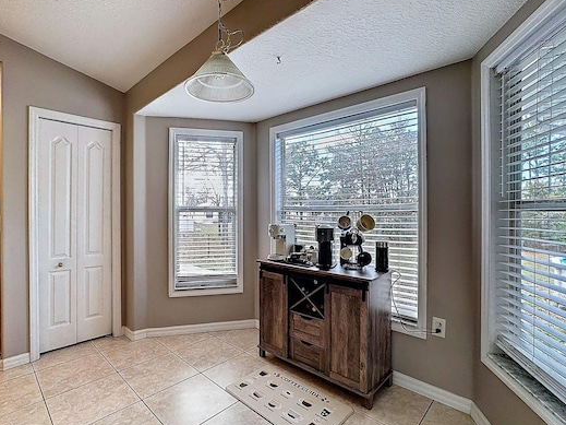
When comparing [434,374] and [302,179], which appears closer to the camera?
[434,374]

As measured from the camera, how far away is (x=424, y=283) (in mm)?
2287

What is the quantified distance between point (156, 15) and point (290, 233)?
190cm

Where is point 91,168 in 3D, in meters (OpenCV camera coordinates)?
(-1.85, -0.42, 2.95)

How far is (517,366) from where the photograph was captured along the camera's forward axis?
173 cm

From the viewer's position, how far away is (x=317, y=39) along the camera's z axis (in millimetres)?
1793

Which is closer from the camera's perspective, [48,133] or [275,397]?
[275,397]

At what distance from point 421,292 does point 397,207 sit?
0.62m

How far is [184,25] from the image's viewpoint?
212cm

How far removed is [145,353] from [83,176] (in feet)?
5.68

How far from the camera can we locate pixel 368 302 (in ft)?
6.86

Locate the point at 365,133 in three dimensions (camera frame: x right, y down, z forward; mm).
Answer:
(658, -632, 2609)

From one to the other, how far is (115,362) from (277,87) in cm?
261

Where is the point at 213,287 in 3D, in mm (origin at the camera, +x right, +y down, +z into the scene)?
(-741, 790, 3308)

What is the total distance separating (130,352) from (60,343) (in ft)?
2.14

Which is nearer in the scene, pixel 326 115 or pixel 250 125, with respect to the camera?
pixel 326 115

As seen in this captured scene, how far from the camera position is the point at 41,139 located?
8.58ft

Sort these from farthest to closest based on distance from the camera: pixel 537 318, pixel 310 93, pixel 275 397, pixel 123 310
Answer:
pixel 123 310, pixel 310 93, pixel 275 397, pixel 537 318

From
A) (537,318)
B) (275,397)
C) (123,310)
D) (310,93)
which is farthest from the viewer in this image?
(123,310)

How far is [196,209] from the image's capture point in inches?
128

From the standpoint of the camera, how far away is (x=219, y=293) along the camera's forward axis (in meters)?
3.33

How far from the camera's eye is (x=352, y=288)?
2.14m

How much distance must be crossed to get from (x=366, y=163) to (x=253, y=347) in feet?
6.29
